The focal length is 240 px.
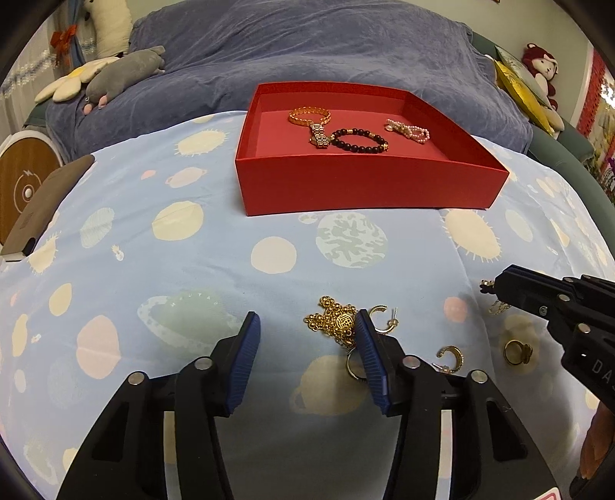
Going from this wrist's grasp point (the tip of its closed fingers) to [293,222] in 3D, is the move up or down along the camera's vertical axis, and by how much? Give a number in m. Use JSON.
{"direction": "up", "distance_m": 0.061}

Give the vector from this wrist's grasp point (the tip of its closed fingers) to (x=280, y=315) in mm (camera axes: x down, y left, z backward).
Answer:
(-3, 16, 2)

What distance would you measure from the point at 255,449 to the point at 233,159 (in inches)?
9.56

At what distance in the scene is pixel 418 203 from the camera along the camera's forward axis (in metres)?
0.182

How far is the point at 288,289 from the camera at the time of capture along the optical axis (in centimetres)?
13.9

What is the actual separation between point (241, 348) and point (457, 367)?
0.392ft

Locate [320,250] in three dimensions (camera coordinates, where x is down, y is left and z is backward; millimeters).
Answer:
(-5, -8, -157)

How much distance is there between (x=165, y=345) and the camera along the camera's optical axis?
112mm

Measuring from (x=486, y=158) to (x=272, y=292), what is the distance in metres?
0.242

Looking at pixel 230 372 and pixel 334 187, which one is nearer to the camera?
pixel 230 372

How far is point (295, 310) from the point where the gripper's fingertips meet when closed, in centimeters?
0.9

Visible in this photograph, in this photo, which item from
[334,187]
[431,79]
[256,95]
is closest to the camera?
[334,187]

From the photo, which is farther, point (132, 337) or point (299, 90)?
point (299, 90)

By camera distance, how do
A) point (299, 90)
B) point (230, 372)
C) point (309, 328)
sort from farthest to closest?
point (299, 90) → point (309, 328) → point (230, 372)

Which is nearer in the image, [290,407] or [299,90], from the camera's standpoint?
[290,407]

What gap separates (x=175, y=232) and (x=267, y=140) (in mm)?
154

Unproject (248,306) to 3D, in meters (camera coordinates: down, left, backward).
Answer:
(0.027, 0.035, -0.131)

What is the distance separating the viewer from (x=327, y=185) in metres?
0.159

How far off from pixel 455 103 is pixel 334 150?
2.585 ft

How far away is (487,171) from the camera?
0.501 ft

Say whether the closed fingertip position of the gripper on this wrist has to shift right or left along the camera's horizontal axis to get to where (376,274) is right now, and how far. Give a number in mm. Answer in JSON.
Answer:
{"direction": "right", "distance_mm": 43}

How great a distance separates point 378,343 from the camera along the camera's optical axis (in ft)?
0.289

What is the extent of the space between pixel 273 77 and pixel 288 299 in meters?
0.732

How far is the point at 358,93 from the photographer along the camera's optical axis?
0.968 feet

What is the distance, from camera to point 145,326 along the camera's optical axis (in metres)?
0.116

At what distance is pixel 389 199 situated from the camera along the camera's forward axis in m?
0.175

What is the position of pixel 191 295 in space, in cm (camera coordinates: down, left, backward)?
(2.2, 7.1, -13.2)
